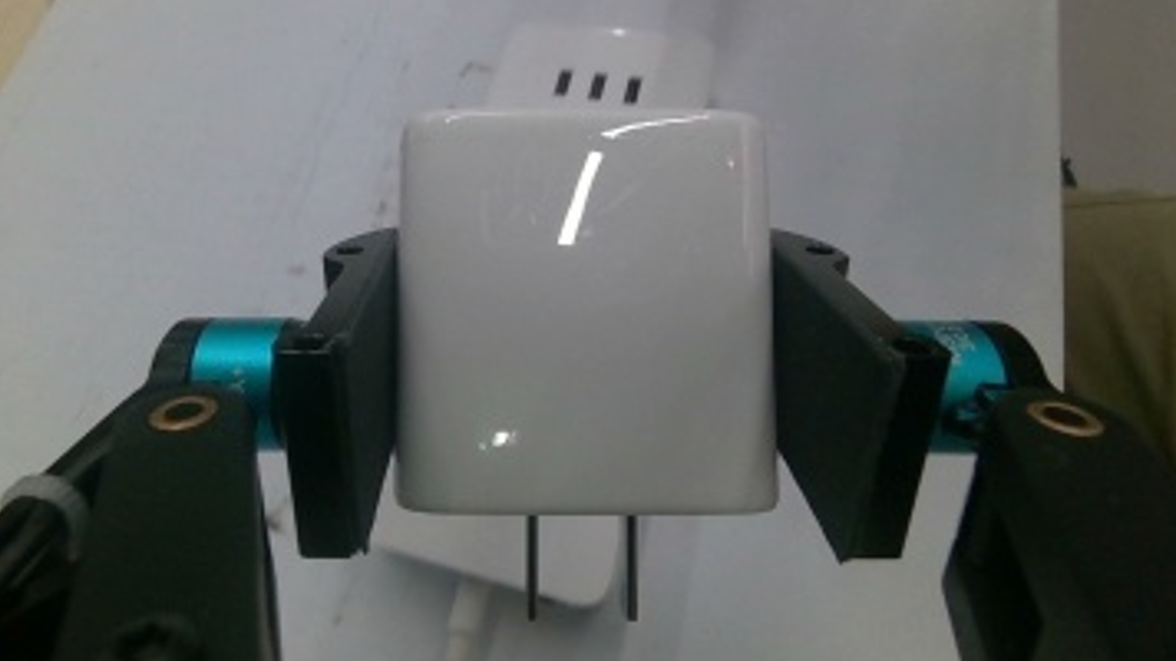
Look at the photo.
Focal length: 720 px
How far does the white charger block located at (586,388) lie from the point of view of this shot? In centimeters, please. Number only.
9.3
how wide the white charger block located at (586,388) is? In centimeters, please. Number only.
4.9
